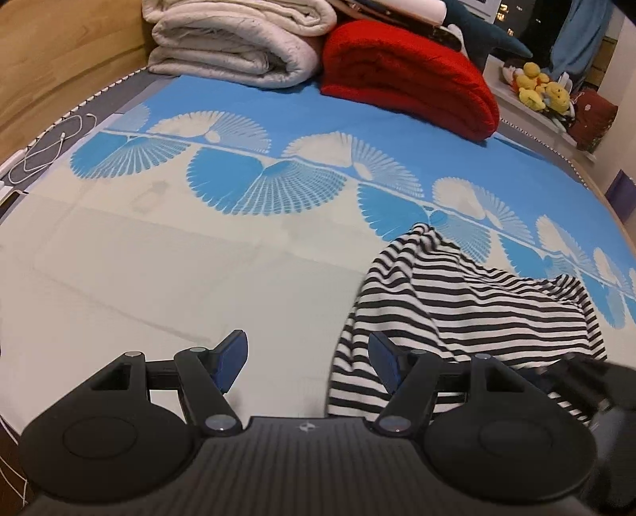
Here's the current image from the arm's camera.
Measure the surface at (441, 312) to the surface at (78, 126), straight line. 0.836 meters
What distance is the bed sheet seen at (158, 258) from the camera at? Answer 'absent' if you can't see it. 0.339 meters
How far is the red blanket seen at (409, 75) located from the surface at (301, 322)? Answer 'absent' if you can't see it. 0.726 meters
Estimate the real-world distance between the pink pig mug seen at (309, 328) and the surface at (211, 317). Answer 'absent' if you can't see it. absent
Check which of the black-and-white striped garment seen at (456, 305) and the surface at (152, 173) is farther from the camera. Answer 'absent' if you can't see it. the surface at (152, 173)
